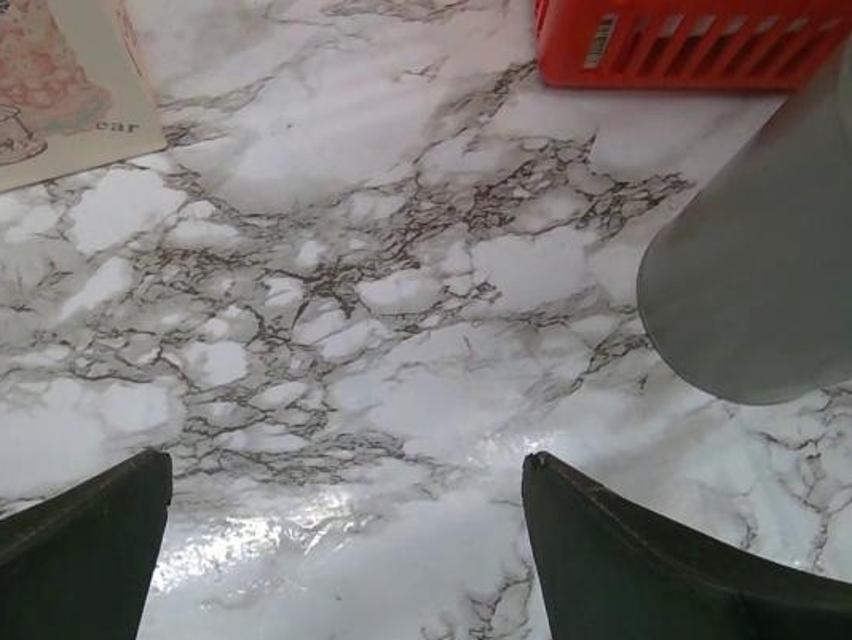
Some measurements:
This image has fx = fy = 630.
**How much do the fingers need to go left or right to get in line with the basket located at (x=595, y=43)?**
right 0.114 m

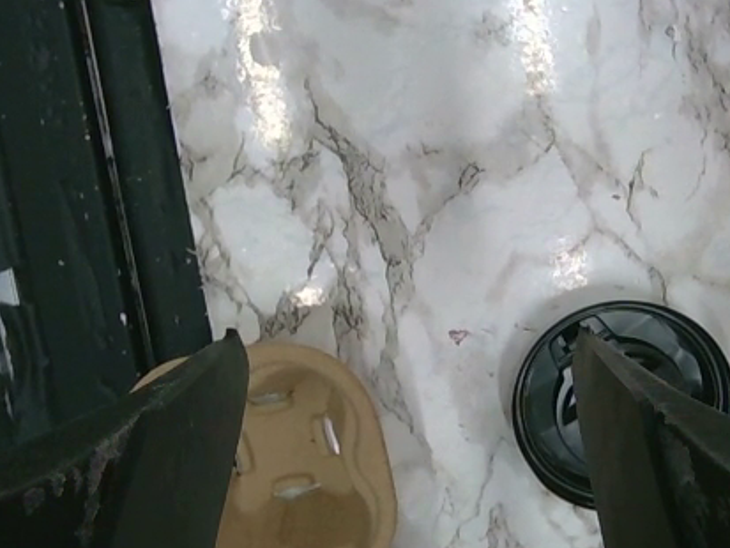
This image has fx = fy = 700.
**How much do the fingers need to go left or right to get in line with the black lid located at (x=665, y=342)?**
right 0.104 m

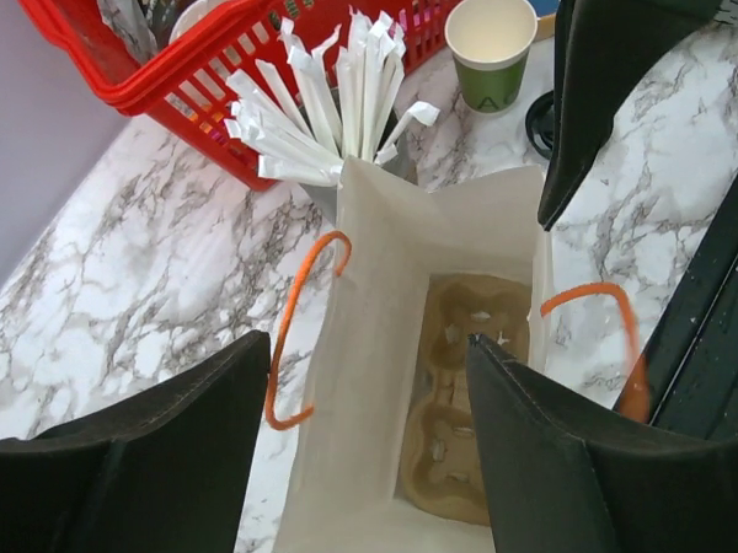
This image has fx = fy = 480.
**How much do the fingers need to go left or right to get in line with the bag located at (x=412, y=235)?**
right 0.026 m

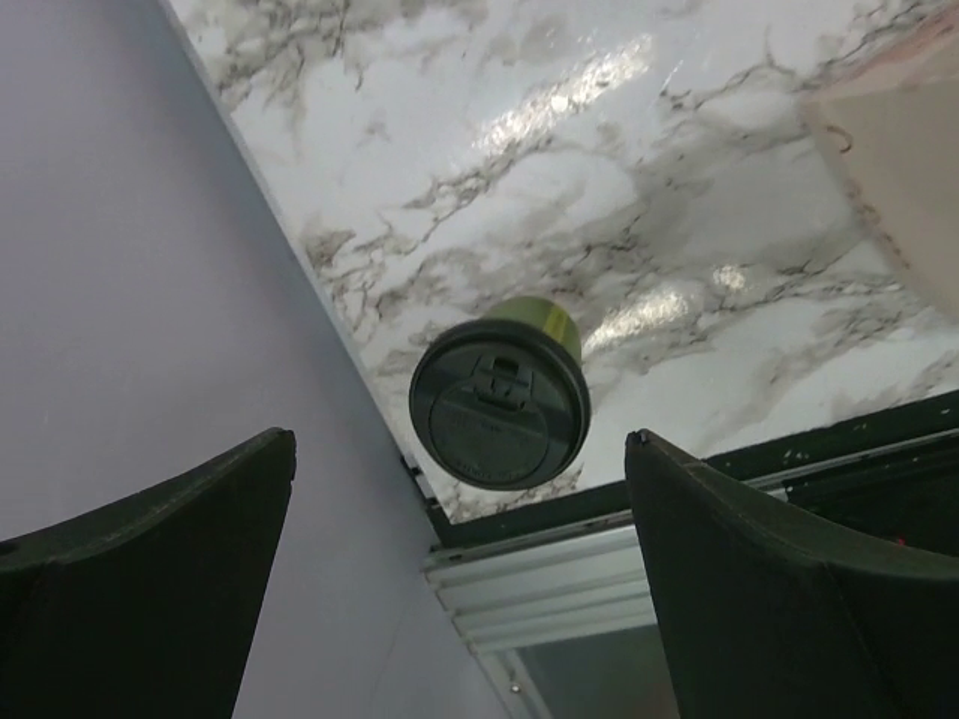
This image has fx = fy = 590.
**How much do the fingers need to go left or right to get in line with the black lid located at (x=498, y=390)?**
right 0.013 m

